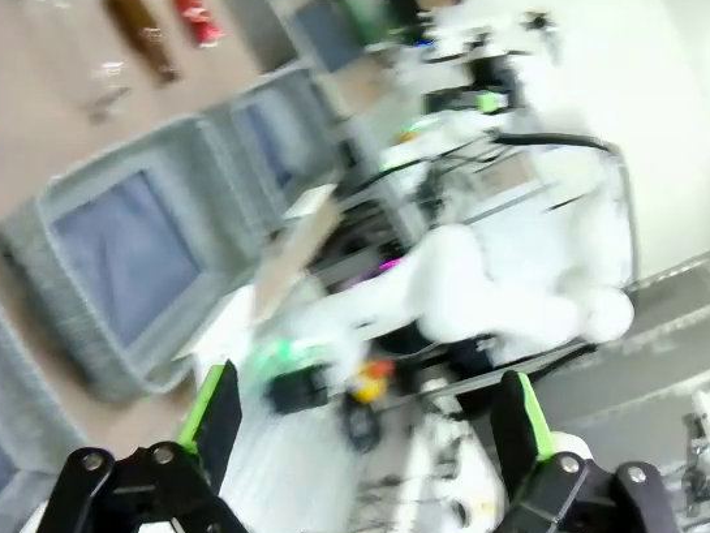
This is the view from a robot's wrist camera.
Question: Looking at this photo, is the CAN basket at [240, 140] or point [357, 85] farther from where the picture was taken? Tell me briefly.
Answer: Point [357, 85] sits farther back.

Question: Can you tell how far point [219, 347] is from the camera? Tell me briefly.
Answer: 0.51 m or so.

Question: What depth would a depth sensor at the camera report for the red can at [197, 16]? Tell me briefly.
Answer: Close to 0.74 m.

Question: Point [242, 76] vs point [472, 532]: is the first one nearer the camera?
Answer: Yes.

Question: How far does the camera sit from point [107, 352]? Tell me briefly.
Answer: Depth: 0.37 m.

Question: how far away is point [658, 121] from the camera in this shot
Tell me briefly.
Answer: 2.75 m, roughly.

